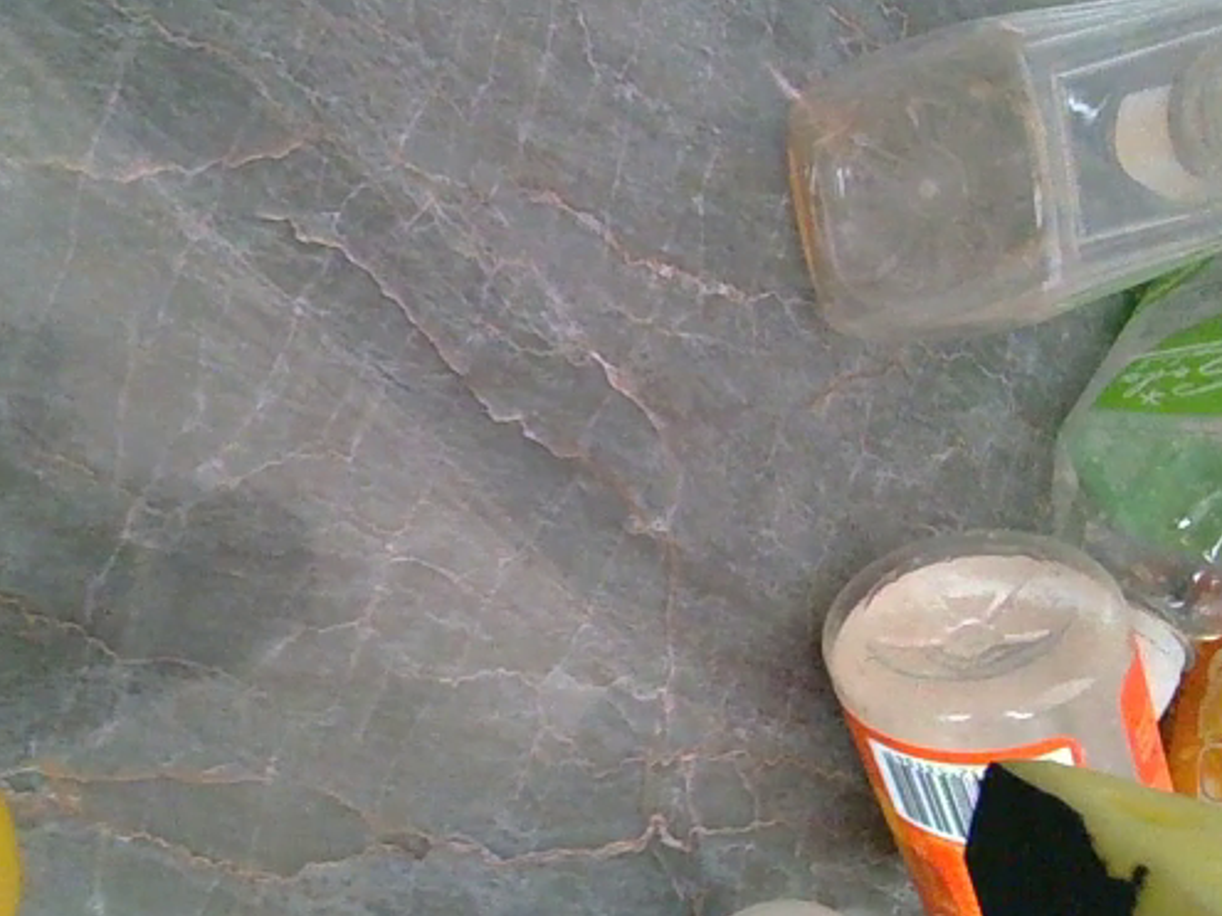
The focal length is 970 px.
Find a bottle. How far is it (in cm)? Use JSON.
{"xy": [1008, 169], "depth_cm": 17.2}
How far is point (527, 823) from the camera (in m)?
0.196
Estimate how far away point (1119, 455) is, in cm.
23.8
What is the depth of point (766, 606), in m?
0.222
